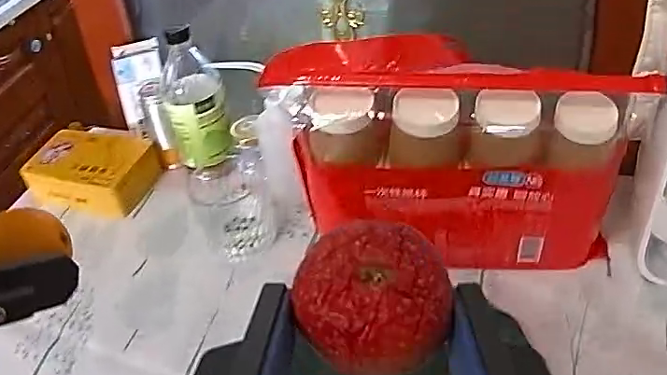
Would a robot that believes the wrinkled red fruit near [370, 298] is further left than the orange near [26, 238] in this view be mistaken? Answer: Yes
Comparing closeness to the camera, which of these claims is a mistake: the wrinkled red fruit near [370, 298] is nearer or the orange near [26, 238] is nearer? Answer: The orange is nearer
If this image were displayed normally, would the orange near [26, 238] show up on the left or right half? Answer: Left
